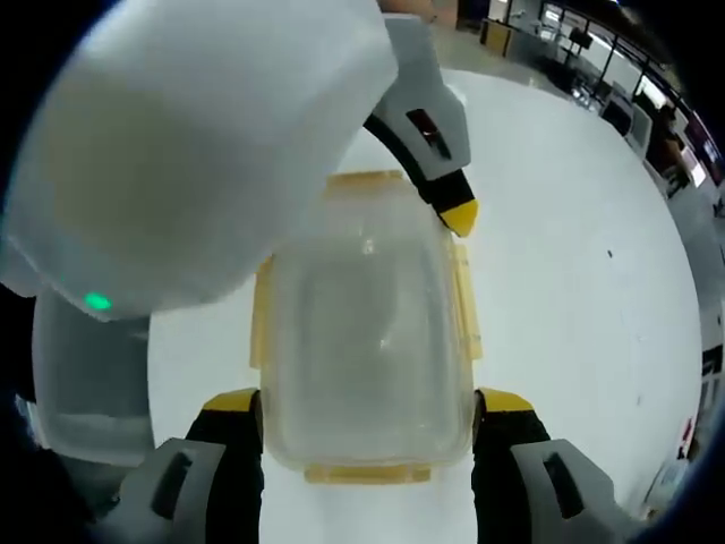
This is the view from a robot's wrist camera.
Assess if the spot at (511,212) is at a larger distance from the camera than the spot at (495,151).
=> no
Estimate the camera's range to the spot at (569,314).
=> 0.177m
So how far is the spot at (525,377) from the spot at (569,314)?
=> 0.085m
